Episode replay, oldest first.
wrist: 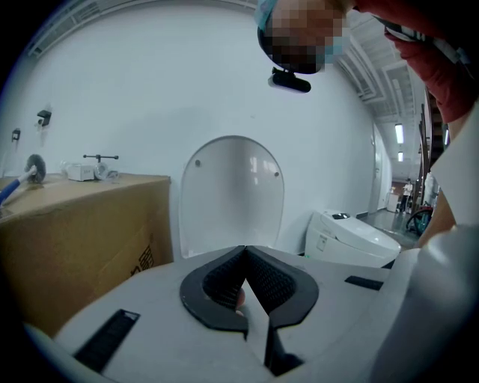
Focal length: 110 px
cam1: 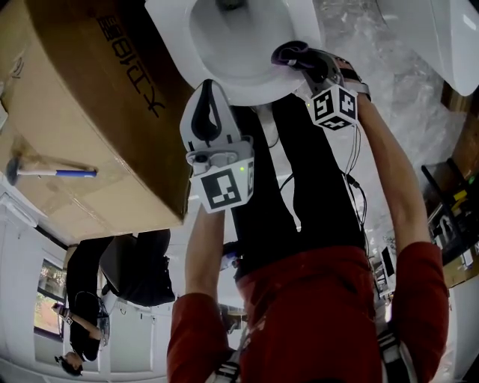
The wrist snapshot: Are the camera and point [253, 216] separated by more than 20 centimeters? yes
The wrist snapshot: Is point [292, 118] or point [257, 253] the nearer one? point [257, 253]
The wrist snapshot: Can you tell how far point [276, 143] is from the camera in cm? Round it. 65 centimeters
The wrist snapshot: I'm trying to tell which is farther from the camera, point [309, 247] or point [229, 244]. point [309, 247]
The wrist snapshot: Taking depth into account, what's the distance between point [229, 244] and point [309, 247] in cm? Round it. 68 centimeters
